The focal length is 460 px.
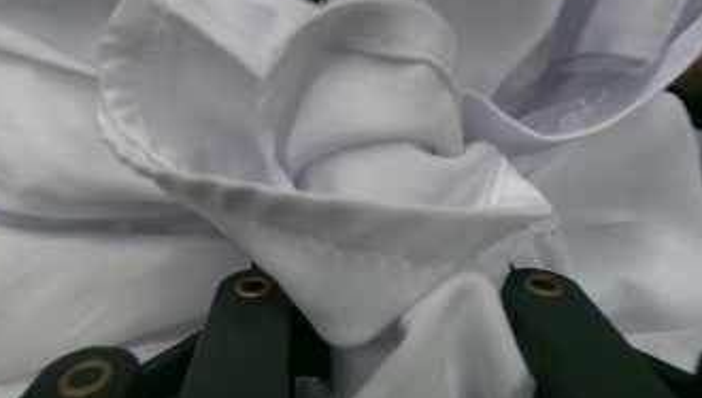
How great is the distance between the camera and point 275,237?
0.074 meters

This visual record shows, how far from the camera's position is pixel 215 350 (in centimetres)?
6.0

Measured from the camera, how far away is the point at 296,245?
7.4 centimetres

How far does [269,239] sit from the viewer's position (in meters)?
0.074

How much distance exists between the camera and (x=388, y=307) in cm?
7.4

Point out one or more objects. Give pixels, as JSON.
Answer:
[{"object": "white shirt", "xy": [190, 145]}, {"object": "stitched hem", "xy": [328, 224]}]

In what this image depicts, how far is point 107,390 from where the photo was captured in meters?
0.055

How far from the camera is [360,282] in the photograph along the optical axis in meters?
0.074

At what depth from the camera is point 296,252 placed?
74 mm
